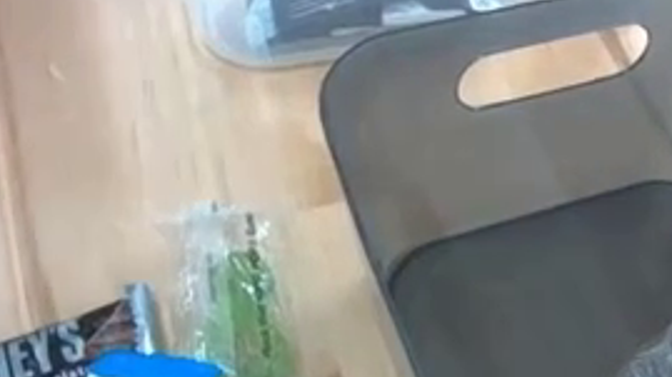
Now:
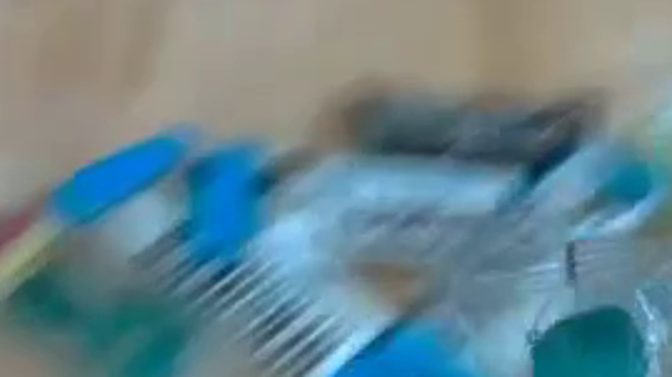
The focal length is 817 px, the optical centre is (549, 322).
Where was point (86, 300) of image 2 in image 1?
out of view
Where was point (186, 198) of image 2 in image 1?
out of view
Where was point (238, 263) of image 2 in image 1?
out of view
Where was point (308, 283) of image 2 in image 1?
out of view
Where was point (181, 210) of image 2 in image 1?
out of view
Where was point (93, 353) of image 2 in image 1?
out of view
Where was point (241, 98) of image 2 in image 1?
out of view
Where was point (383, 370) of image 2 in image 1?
out of view
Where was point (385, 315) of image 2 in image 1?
out of view
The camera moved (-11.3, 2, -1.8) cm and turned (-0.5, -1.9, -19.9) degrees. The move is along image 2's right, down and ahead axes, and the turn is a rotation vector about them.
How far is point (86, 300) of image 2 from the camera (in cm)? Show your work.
Same point in image 1: out of view, so can't triangulate
Estimated depth ≈ 19.0 cm
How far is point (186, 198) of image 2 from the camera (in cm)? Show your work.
Same point in image 1: out of view, so can't triangulate
Estimated depth ≈ 20.1 cm
